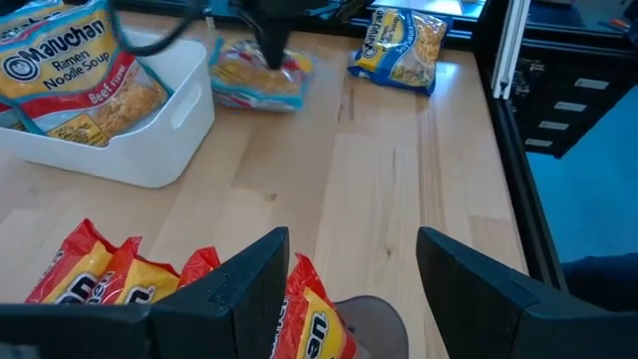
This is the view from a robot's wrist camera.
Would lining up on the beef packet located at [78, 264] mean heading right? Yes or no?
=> no
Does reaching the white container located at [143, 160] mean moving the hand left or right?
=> left
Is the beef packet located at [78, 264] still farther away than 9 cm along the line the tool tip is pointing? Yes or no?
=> no
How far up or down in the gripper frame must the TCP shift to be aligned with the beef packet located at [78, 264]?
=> 4.1 cm down
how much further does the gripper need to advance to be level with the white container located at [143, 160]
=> 18.8 cm
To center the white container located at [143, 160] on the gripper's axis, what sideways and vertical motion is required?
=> 17.6 cm left; 2.6 cm down
